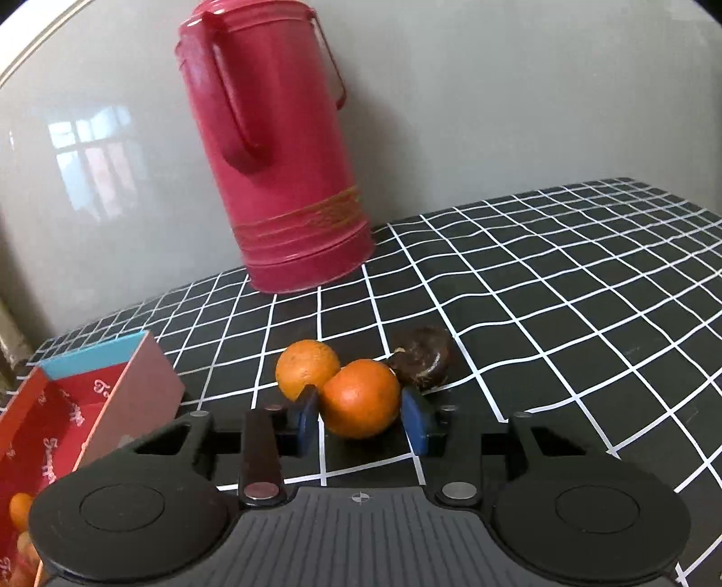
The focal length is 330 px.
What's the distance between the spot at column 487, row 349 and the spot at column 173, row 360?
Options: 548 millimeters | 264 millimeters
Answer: 264 millimeters
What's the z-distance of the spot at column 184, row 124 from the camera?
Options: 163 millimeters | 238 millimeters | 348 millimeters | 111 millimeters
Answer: 348 millimeters
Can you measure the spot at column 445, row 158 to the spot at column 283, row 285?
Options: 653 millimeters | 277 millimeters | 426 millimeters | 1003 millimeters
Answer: 277 millimeters
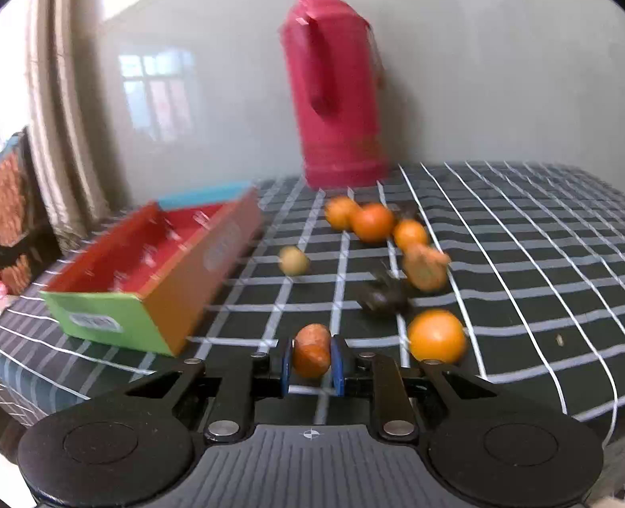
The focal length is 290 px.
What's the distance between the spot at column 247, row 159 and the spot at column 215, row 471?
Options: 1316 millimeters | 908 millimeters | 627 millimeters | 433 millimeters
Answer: 627 millimeters
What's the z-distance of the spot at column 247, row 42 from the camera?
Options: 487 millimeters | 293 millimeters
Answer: 487 millimeters
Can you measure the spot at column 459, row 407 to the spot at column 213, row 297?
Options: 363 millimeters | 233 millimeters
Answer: 233 millimeters
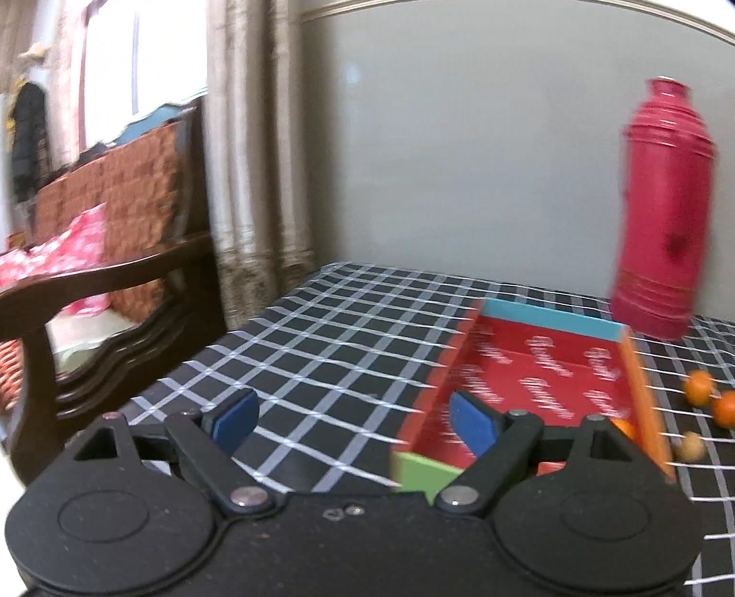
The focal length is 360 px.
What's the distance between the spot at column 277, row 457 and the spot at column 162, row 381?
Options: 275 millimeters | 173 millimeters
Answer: 173 millimeters
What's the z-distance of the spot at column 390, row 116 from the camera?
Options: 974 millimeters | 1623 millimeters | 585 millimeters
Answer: 585 millimeters
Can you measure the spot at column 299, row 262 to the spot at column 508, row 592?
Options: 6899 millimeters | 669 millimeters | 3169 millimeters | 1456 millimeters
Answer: 669 millimeters
